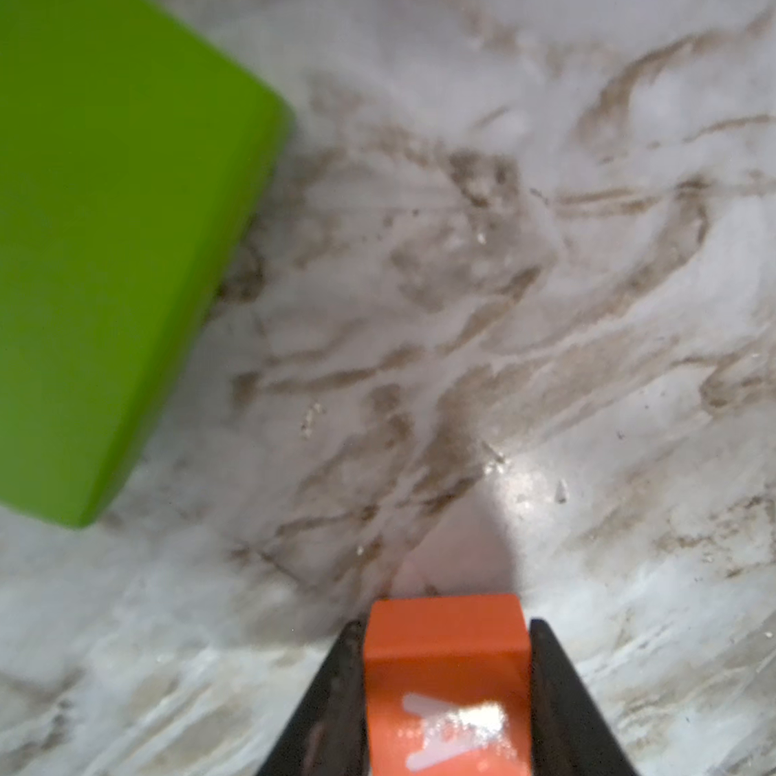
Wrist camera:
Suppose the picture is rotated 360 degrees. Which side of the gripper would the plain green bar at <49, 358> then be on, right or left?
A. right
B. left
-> B
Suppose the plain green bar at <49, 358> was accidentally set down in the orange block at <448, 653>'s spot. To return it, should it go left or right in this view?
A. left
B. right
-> A
